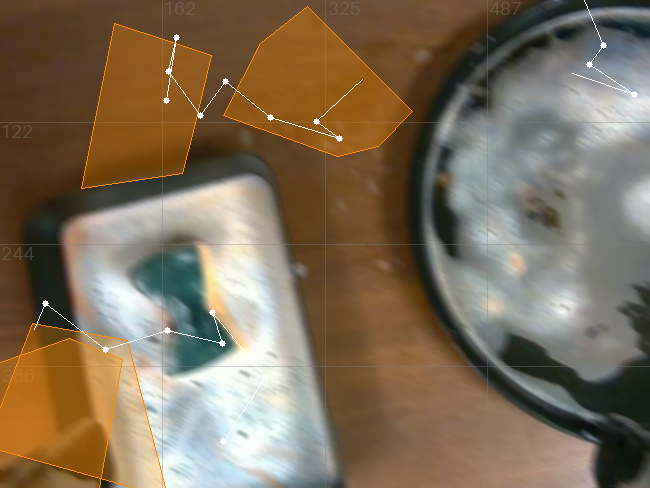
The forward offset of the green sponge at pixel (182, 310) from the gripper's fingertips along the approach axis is 9.0 in.
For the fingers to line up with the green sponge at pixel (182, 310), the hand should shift 4.9 in to the left.
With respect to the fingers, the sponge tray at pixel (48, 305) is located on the left.
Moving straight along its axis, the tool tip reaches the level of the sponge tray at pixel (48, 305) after 9.7 in.
